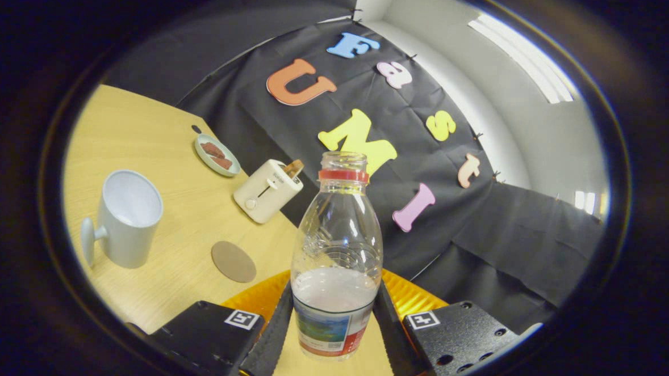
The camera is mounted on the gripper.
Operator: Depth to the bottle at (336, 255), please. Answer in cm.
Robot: around 9.5 cm
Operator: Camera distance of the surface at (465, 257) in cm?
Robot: around 81.6 cm
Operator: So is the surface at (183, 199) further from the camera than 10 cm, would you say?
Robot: yes
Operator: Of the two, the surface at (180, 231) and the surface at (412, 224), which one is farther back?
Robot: the surface at (412, 224)
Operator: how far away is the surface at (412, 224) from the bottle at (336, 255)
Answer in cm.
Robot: around 96.0 cm
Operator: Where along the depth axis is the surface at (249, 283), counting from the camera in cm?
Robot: around 25.2 cm
